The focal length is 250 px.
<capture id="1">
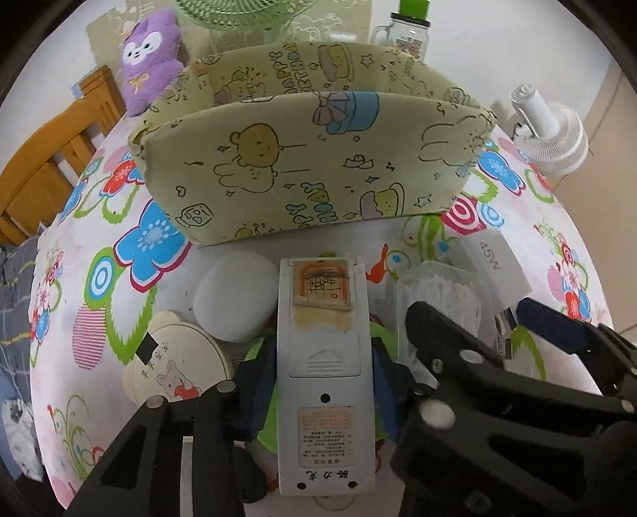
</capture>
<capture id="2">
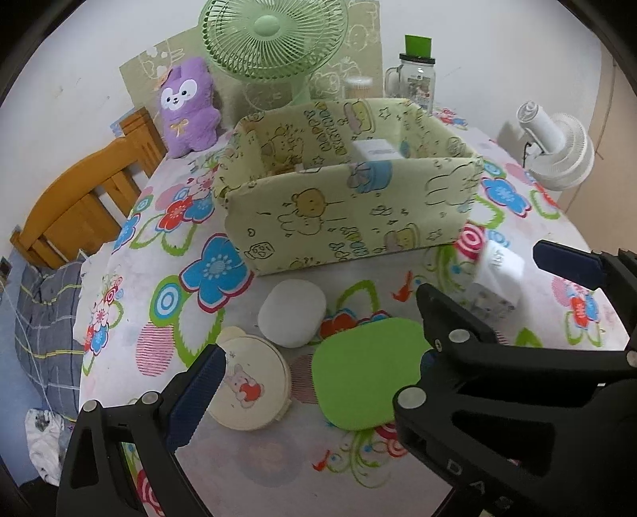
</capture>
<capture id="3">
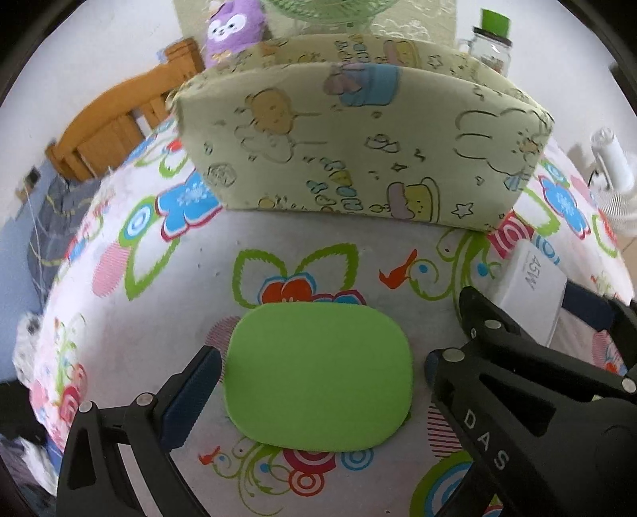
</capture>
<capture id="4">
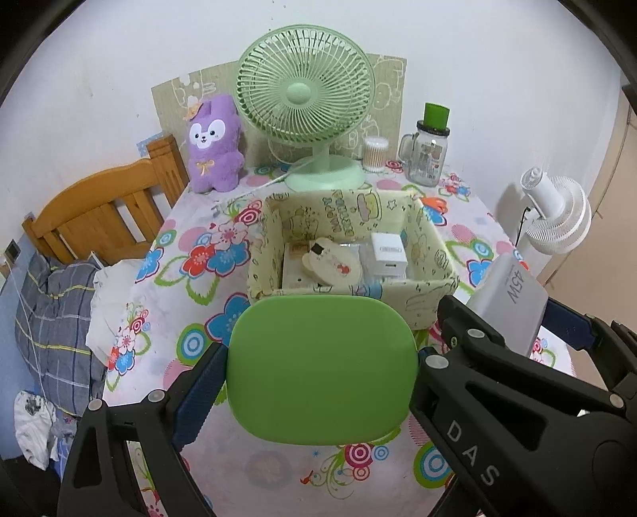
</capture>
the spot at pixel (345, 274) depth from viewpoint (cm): 30.5
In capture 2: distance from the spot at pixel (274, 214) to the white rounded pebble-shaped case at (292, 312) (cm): 7.2
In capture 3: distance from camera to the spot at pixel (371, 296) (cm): 13.0
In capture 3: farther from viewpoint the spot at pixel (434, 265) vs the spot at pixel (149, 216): spot at pixel (149, 216)
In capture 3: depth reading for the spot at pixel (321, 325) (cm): 11.8
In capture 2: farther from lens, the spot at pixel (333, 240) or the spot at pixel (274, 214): spot at pixel (333, 240)
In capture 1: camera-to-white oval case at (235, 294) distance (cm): 13.2
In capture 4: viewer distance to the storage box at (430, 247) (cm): 25.2
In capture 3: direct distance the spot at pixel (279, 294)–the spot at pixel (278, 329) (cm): 2.4
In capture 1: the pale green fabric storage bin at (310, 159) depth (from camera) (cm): 10.6
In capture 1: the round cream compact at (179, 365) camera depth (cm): 11.9
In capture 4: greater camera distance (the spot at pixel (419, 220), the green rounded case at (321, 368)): spot at pixel (419, 220)
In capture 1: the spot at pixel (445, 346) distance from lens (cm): 7.0
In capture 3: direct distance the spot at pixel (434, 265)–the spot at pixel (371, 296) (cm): 4.4
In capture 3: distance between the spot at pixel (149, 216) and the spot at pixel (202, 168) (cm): 10.5
